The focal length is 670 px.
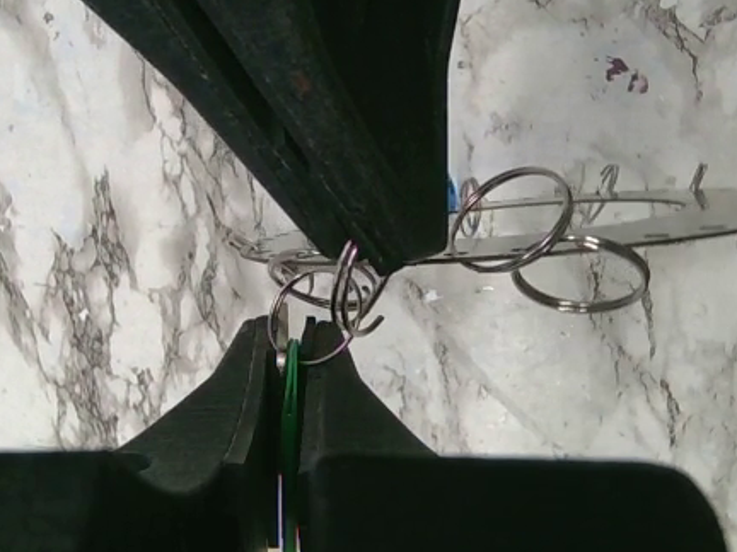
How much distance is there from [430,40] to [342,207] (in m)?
0.030

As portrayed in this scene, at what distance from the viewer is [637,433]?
311 millimetres

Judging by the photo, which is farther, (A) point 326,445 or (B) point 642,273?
(B) point 642,273

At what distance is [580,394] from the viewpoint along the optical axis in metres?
0.317

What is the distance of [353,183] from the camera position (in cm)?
9.2

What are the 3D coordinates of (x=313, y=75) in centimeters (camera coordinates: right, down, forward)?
(-0.7, -2.4, 7.9)

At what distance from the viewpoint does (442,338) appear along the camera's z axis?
33.5 centimetres

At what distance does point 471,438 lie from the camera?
33.7 cm

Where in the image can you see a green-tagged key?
(289, 425)

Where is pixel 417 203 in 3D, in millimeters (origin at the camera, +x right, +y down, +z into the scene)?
(7, -11, 103)

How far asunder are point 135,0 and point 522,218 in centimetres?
26.1

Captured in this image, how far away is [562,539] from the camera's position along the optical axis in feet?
0.106

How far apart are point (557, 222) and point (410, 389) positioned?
4.33 inches

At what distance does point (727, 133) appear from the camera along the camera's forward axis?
0.935 feet

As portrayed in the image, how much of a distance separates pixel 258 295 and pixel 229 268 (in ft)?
0.075

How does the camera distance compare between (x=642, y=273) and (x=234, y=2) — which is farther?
(x=642, y=273)

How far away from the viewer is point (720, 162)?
287mm

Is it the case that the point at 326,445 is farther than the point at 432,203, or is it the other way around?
the point at 432,203
